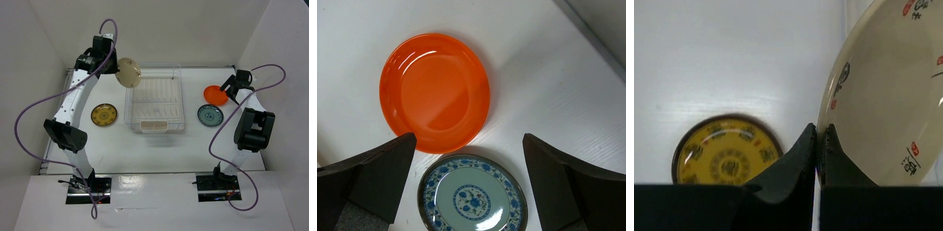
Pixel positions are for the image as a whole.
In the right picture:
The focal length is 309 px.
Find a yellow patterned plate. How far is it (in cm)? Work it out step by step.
Location: (727, 154)
Edges: (676, 149), (781, 149)
Span in pixels = 781 - 676 = 105 px
Real span ≈ 13.9 cm
Depth = focal length × real span / span in pixels = 309 × 13.9 / 105 = 40.9 cm
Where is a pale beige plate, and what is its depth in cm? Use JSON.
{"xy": [905, 75], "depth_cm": 20.7}
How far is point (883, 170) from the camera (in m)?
0.215
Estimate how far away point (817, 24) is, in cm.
45.0
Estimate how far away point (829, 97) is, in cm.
14.1
